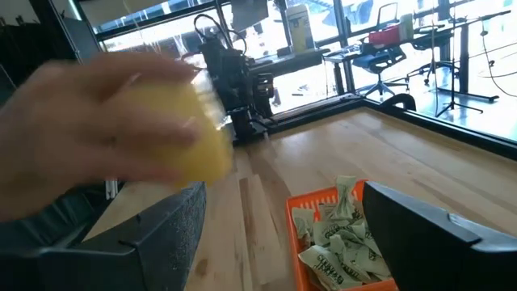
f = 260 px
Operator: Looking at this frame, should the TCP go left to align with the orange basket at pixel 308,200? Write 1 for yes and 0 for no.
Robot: 0
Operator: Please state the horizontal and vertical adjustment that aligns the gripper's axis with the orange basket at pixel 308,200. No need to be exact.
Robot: Right: 0.05m and down: 0.13m.
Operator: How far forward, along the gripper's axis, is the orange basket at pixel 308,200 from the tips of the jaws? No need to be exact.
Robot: Approximately 0.20m.
